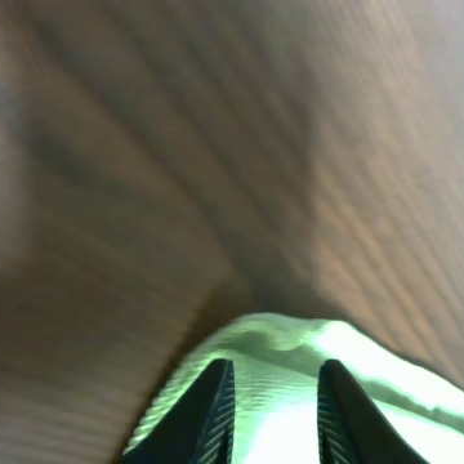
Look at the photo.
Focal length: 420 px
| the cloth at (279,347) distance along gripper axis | 4.6 centimetres |
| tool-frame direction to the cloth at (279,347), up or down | down |
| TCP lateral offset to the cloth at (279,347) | right 0.3 centimetres |
